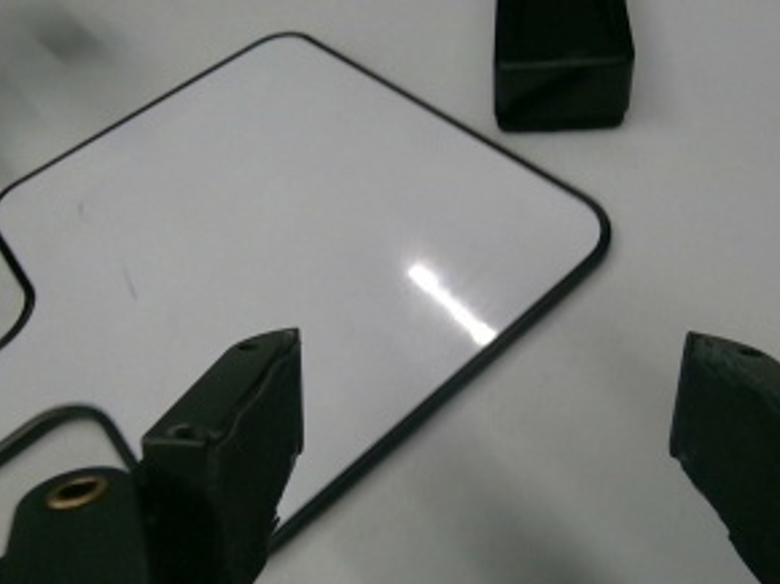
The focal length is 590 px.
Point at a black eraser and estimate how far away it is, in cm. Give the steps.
Position in the image: (563, 39)
Endpoints: (496, 65), (630, 65)
Size in the image = 630 - 496 = 134 px
Real size ≈ 4.6 cm
Distance = focal length × real size / size in the image = 590 × 4.6 / 134 = 20.3 cm
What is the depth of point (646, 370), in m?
0.162
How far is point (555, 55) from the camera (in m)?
0.205
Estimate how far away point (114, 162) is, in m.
0.245
